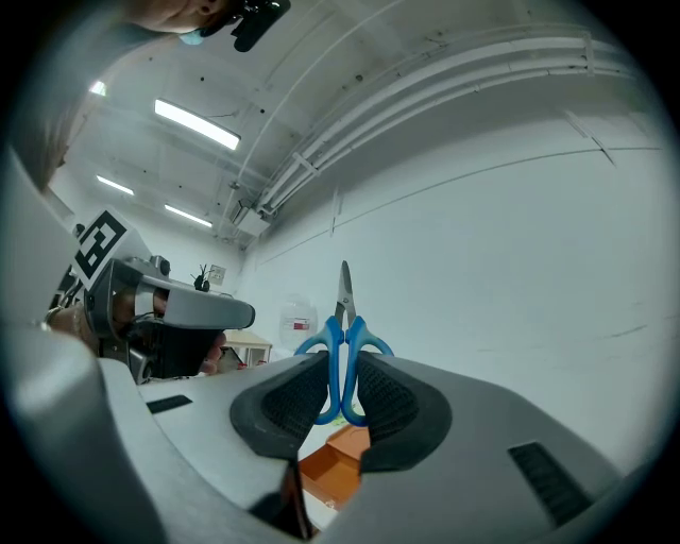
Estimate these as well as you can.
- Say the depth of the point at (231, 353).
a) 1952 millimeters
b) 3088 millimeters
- b
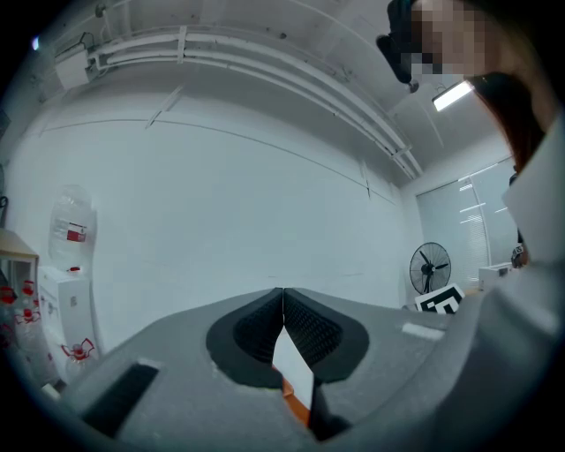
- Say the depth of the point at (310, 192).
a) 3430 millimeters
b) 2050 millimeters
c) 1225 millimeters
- c
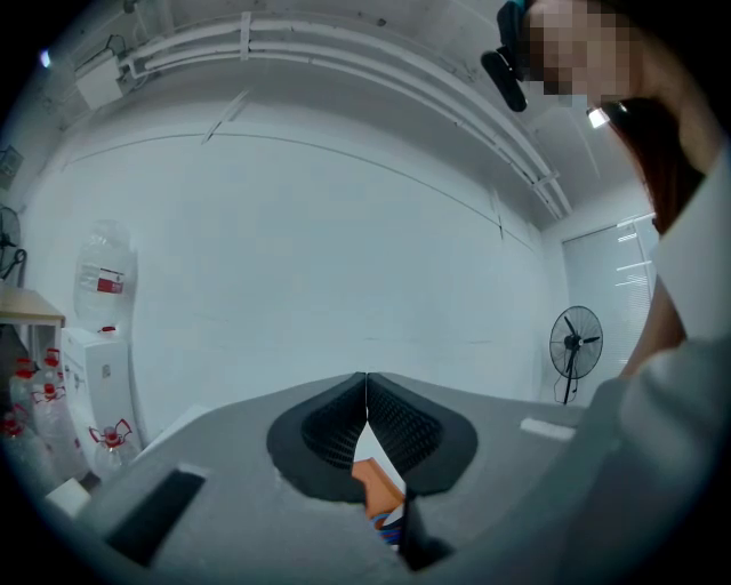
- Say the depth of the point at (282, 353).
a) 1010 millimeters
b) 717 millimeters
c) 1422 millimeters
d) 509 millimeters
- b
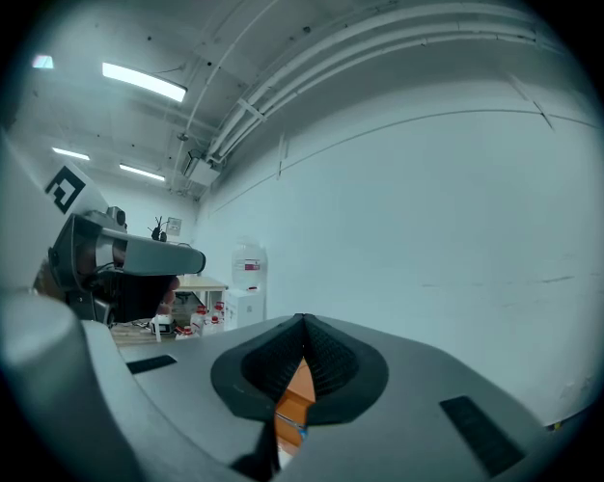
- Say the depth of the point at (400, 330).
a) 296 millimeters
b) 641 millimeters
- b
